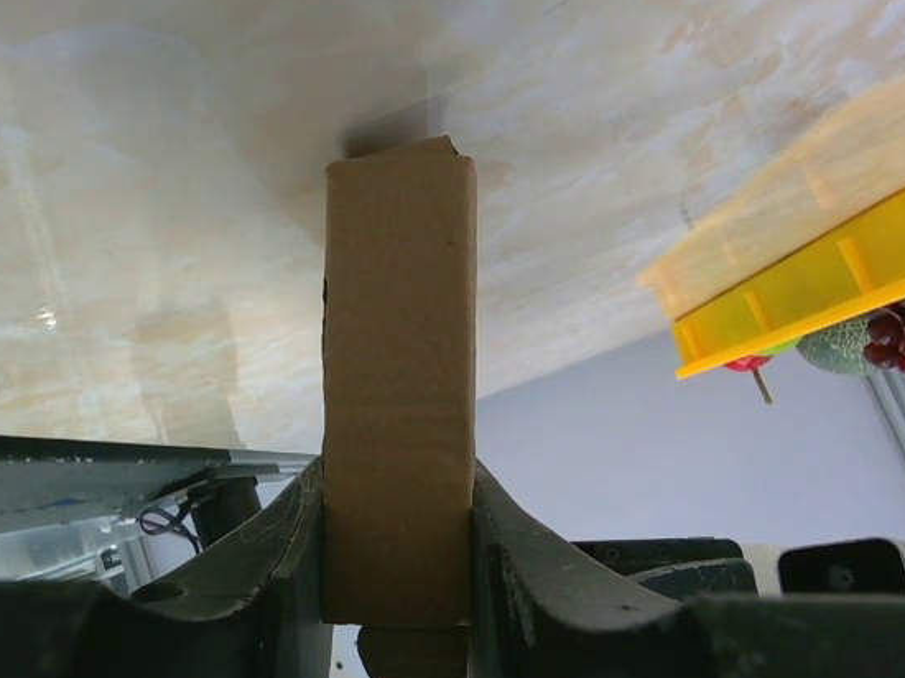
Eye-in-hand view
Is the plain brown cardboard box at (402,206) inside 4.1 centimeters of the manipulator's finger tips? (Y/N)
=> N
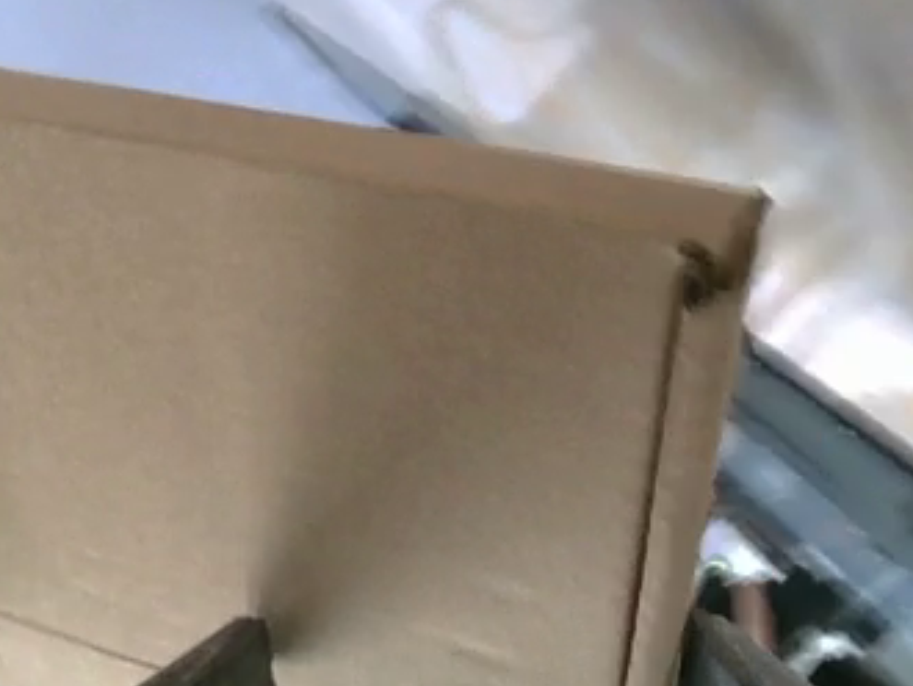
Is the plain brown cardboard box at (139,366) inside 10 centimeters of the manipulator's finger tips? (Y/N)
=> Y
